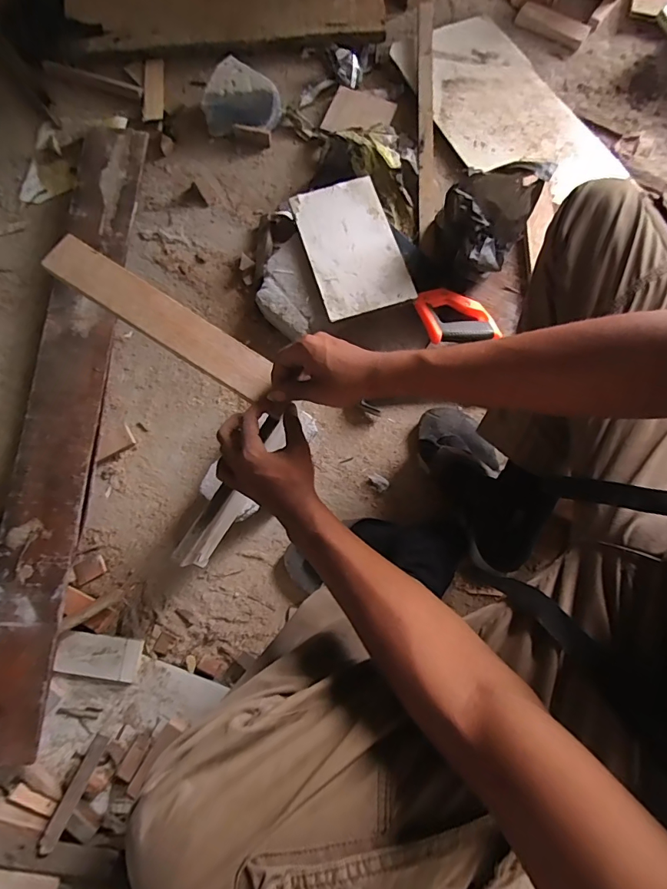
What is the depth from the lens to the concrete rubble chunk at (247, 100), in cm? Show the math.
Opposite edges: (229, 55), (229, 134)
True span parallel to the image plane ≈ 15.7 cm
Span in the image = 134 - 55 = 79 px
Focal length ≈ 430 px
Depth = focal length · true span / span in the image = 430 · 15.7 / 79 = 85.5 cm
